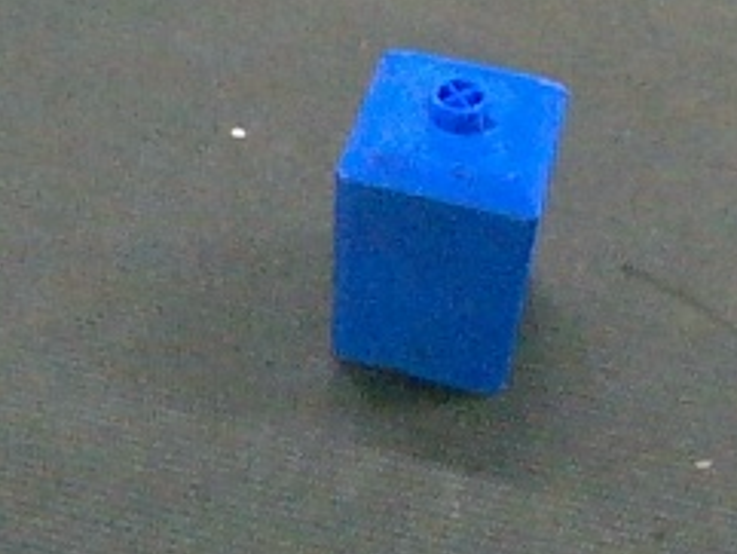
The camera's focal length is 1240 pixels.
The object referred to as the blue block is roughly 7.9 centimetres long.
Edge to edge, the blue block spans 4.5 centimetres.
